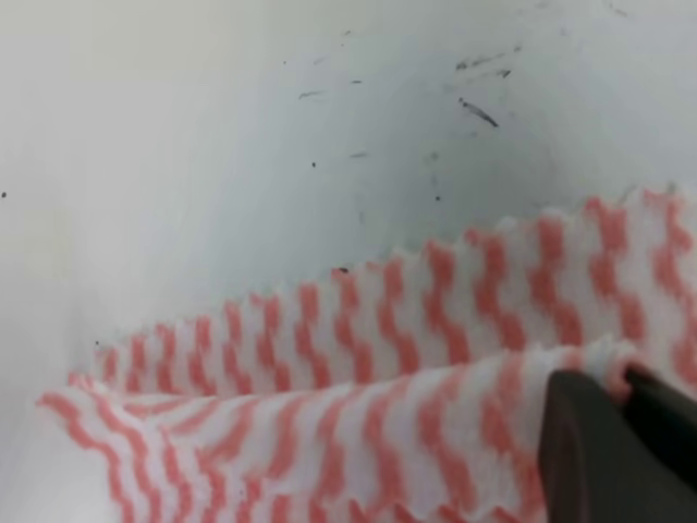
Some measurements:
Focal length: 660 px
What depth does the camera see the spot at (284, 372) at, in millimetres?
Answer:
191 mm
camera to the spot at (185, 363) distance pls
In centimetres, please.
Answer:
21 cm
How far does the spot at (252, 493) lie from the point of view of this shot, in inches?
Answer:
7 in
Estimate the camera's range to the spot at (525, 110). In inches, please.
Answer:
7 in
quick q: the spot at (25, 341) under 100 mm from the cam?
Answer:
no
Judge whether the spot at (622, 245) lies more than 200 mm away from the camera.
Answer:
no
